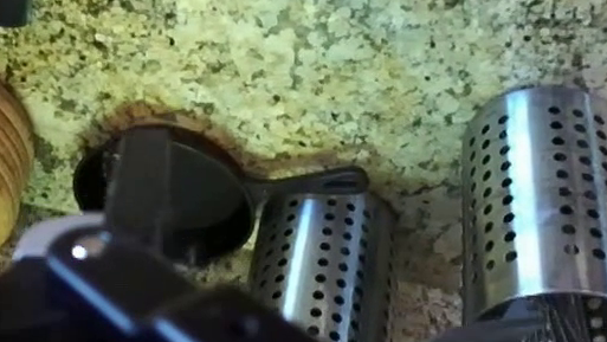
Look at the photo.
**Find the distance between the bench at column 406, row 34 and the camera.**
609 mm

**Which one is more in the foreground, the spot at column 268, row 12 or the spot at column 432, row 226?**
the spot at column 268, row 12

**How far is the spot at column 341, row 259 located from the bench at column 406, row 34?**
180 mm

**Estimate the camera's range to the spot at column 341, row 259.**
673 mm

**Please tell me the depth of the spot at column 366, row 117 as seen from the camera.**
671 mm

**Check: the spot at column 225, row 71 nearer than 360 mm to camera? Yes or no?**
no

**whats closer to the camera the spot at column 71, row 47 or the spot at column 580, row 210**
the spot at column 580, row 210

